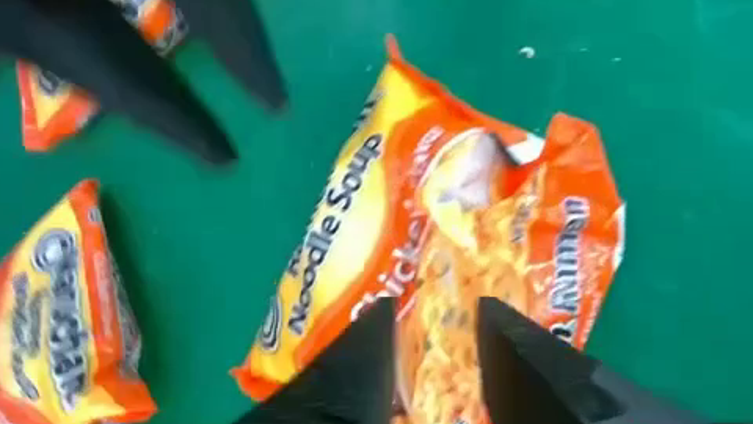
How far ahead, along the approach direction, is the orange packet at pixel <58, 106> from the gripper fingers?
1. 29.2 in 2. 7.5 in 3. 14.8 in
2

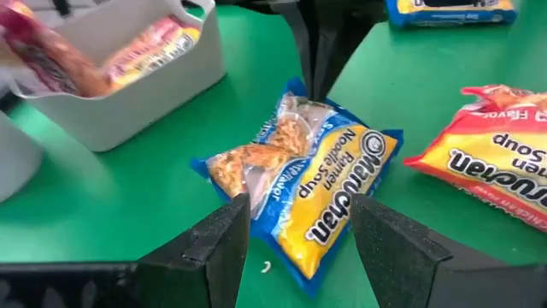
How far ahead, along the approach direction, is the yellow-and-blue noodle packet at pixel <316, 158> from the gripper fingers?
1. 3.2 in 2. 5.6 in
1

